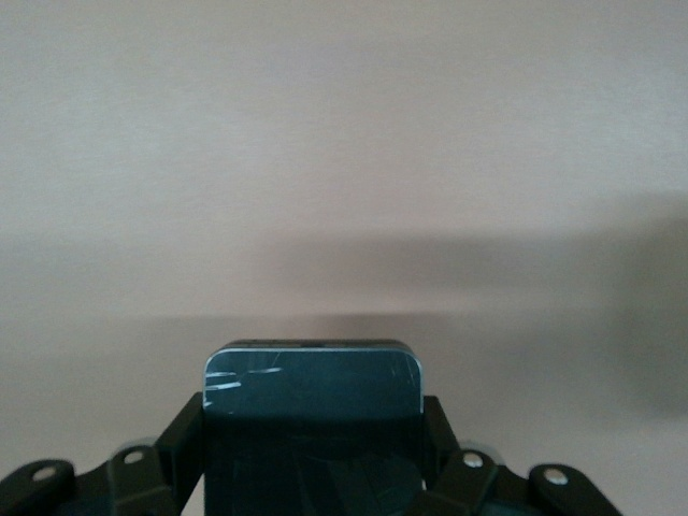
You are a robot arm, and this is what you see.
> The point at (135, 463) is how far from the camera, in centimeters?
roughly 10.7 centimeters
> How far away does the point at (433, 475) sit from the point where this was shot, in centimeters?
roughly 12.1 centimeters
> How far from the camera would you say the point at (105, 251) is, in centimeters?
roughly 22.3 centimeters
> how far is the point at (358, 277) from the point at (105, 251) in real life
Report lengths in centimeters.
roughly 13.8 centimeters
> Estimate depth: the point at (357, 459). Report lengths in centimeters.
roughly 13.4 centimeters
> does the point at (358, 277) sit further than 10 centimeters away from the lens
yes
